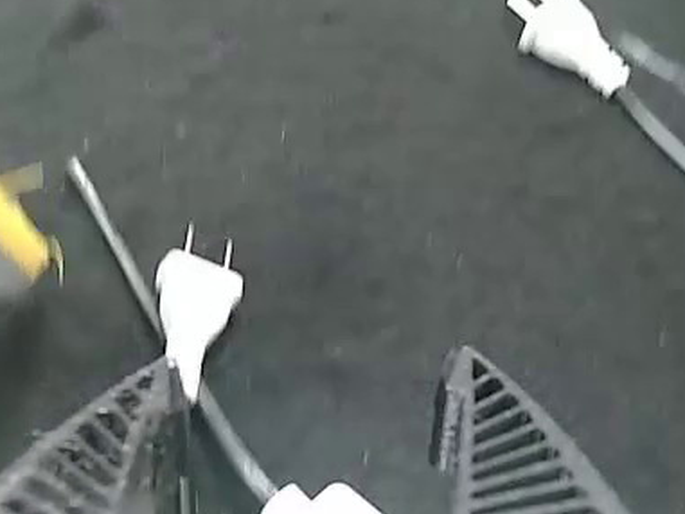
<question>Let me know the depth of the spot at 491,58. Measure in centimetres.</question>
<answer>Somewhere near 32 centimetres.</answer>
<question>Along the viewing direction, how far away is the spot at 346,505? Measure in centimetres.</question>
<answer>Depth: 20 centimetres.</answer>
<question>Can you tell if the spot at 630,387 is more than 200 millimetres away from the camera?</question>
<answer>Yes.</answer>
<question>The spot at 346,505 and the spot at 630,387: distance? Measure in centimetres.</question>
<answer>Approximately 9 centimetres.</answer>
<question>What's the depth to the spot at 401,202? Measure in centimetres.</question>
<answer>Somewhere near 27 centimetres.</answer>
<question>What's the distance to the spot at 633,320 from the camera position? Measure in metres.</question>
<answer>The spot at 633,320 sits about 0.25 metres away.</answer>
